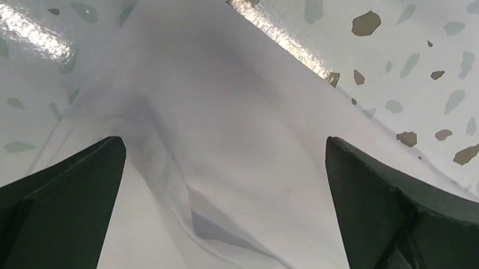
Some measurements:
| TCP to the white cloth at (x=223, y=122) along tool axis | 4.0 cm |
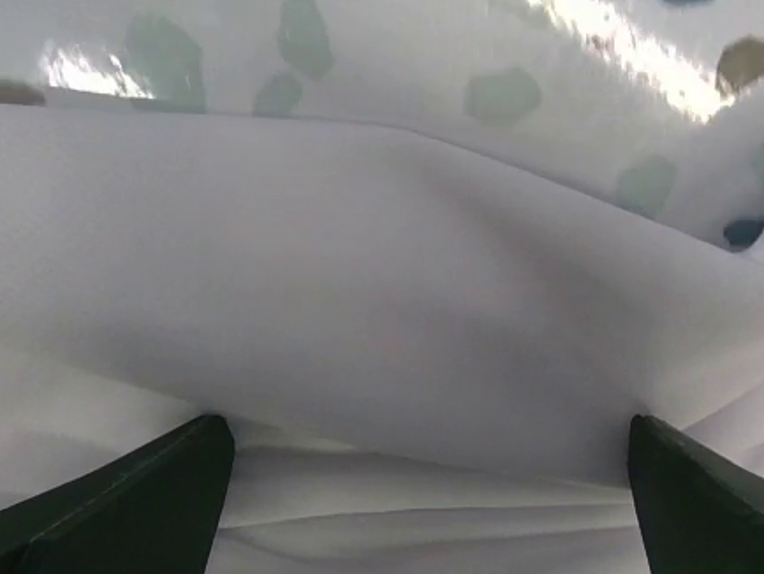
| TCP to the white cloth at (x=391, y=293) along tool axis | 1.4 cm |
